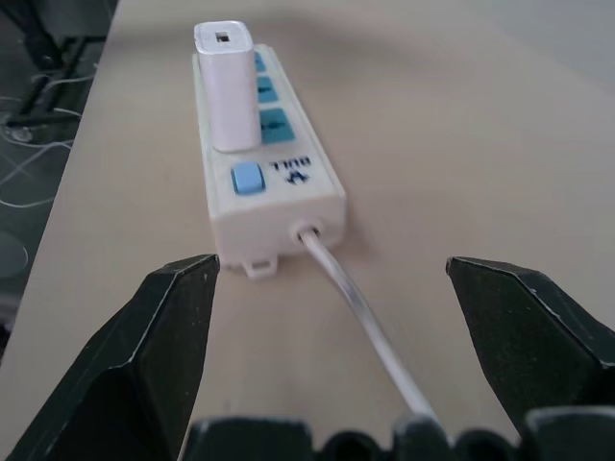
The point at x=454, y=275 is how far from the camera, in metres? 0.103
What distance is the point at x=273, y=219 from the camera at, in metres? 0.161
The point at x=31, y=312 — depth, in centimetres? 16.7
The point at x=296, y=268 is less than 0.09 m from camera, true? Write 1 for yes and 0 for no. 0
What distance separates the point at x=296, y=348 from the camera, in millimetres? 150
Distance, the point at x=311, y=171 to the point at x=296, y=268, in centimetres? 4.7
